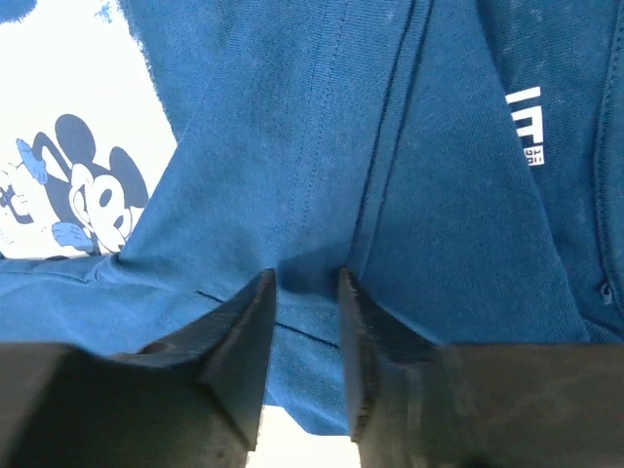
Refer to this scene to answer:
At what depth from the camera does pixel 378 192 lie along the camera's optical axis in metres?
0.130

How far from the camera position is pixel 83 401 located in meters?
0.036

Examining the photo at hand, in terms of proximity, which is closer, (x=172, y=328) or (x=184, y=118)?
(x=184, y=118)

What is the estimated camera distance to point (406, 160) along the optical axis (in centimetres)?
12.2

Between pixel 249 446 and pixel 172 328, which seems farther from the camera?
pixel 172 328

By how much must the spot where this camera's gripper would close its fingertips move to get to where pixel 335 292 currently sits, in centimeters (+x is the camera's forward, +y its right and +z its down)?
(0.2, 1.2, 0.6)

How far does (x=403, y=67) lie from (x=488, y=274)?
0.233ft

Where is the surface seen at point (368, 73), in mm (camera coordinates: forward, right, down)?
(115, 15, -48)

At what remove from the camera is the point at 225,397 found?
0.237 ft

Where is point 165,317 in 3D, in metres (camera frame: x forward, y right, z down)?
(0.195, -0.079, 0.044)

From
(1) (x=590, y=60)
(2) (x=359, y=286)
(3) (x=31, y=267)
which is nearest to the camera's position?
(1) (x=590, y=60)

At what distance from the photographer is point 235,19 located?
124 mm

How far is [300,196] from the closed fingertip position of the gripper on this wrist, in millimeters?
33

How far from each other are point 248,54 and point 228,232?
0.222 feet

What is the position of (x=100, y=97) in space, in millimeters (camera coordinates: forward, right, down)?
(161, -93, -57)

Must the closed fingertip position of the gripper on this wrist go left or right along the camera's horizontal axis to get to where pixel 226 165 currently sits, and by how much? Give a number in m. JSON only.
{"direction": "left", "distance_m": 0.030}

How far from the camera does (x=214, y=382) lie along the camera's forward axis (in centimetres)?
6.5

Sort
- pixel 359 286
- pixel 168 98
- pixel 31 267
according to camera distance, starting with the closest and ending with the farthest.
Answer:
pixel 359 286, pixel 168 98, pixel 31 267

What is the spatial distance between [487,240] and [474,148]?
3.0 cm

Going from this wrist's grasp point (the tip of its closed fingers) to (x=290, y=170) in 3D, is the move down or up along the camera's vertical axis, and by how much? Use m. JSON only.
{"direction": "up", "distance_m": 0.041}

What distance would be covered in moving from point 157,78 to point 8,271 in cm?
16.8

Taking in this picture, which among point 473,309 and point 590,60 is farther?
point 473,309

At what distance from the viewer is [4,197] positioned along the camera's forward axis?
0.718 ft

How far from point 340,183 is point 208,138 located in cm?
5.2

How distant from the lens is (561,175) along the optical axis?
0.107 metres

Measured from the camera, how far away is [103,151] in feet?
0.568

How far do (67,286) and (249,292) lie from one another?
151 millimetres
